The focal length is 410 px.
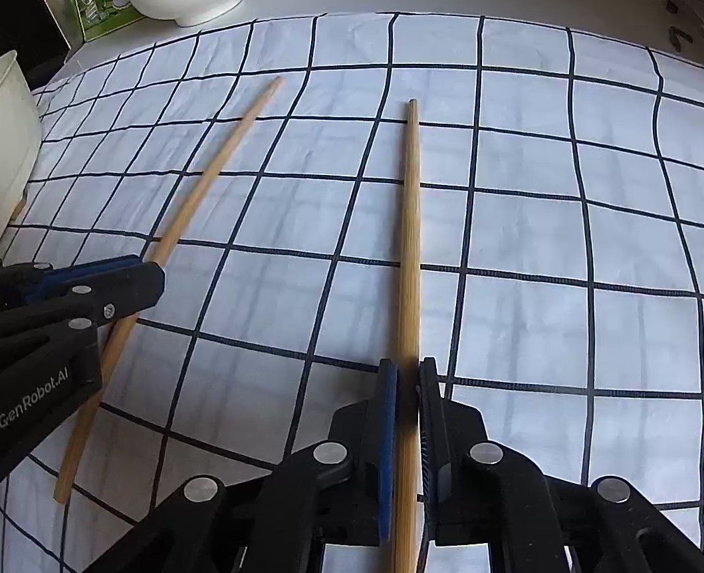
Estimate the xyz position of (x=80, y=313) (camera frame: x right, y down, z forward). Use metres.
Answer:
(-0.085, 0.009, 0.107)

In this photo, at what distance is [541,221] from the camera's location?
142 mm

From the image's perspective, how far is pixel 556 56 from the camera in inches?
6.18

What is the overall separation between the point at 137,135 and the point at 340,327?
0.185 meters

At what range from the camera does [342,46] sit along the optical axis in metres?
0.197

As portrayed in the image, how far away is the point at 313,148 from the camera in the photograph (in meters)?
0.181

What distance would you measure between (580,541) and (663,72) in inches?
8.13

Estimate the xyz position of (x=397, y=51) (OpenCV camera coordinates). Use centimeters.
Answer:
(2.1, -12.2, 18.8)

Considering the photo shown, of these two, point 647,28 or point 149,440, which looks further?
point 647,28

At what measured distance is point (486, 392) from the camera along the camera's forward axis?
12.0cm

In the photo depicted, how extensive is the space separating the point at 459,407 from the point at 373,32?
7.48 inches

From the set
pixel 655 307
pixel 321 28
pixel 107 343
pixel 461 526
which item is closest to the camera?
pixel 461 526

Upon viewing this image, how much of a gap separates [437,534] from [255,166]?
166 mm

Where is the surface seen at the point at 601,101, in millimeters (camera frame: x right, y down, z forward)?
(120, -91, 158)

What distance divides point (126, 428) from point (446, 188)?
0.158 m

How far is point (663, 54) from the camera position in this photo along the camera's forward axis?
144mm

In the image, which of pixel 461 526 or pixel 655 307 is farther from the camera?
pixel 655 307

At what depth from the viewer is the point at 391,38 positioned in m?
0.186

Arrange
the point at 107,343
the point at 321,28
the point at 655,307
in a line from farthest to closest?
the point at 321,28, the point at 107,343, the point at 655,307

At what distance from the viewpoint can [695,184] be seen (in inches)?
5.40

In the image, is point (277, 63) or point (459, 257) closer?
point (459, 257)

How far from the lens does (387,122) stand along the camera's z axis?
18.2 centimetres

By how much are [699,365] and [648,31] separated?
27.2 centimetres
